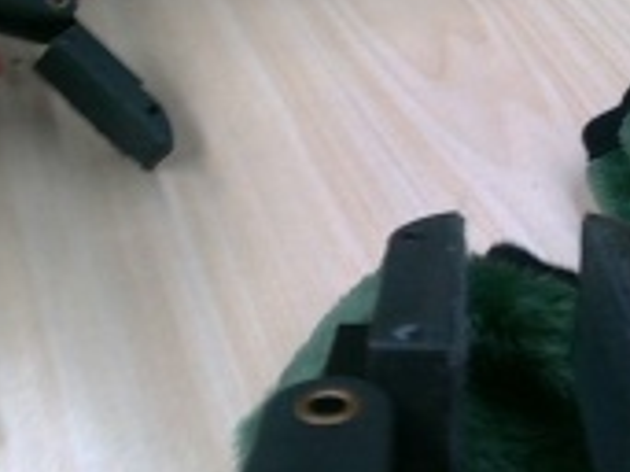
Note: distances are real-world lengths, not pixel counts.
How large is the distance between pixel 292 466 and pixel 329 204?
16.5 cm

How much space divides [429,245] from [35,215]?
16.8 cm

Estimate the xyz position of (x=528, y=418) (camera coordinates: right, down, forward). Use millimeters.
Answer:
(34, 29, 124)

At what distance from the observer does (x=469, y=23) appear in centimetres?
26.7

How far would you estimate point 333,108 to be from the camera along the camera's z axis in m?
0.249

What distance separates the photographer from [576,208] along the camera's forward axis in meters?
0.215

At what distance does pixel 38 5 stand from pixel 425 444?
0.181 meters

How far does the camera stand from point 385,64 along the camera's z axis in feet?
0.850

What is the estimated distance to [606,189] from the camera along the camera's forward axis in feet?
0.657

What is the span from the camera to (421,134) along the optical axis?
239 mm

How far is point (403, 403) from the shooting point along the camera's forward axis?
0.246 feet

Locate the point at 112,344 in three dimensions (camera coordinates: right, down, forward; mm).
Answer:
(-49, 27, 209)

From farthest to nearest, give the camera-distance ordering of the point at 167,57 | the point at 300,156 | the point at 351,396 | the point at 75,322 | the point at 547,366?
1. the point at 167,57
2. the point at 300,156
3. the point at 75,322
4. the point at 547,366
5. the point at 351,396

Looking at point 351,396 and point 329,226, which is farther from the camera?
point 329,226

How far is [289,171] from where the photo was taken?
0.776ft

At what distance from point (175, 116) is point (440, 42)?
0.290 ft

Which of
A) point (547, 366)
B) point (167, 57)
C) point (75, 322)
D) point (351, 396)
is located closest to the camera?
point (351, 396)

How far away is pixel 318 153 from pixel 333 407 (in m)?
0.172

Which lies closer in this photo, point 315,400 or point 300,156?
point 315,400

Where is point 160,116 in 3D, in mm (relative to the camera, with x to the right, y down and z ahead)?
(-41, -33, 226)

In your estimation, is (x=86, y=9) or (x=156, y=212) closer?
(x=156, y=212)

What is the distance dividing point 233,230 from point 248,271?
15 mm

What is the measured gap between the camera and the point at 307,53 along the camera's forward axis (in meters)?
0.267
